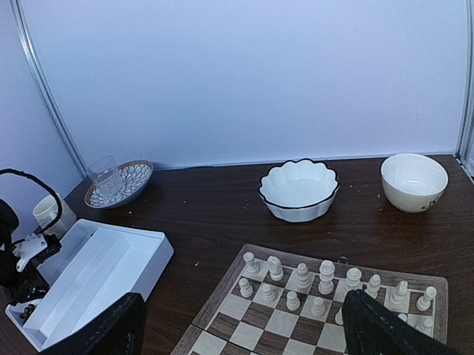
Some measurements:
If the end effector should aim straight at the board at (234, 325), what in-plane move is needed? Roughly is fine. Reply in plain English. Lining up the fingers on the board at (234, 325) means moving them 9mm to the left and 173mm down.
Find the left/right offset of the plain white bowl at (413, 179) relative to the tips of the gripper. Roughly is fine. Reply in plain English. The side-to-side move that centers the gripper on the plain white bowl at (413, 179) is 305mm to the right.
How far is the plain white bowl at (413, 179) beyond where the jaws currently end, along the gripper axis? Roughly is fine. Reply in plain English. For the fingertips to be even with the plain white bowl at (413, 179), the arm must advance 279mm.
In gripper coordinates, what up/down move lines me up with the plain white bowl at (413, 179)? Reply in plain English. The up/down move of the end effector in its own frame that lines it up with the plain white bowl at (413, 179) is 69mm down.
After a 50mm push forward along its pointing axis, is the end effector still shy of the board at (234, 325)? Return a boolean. True
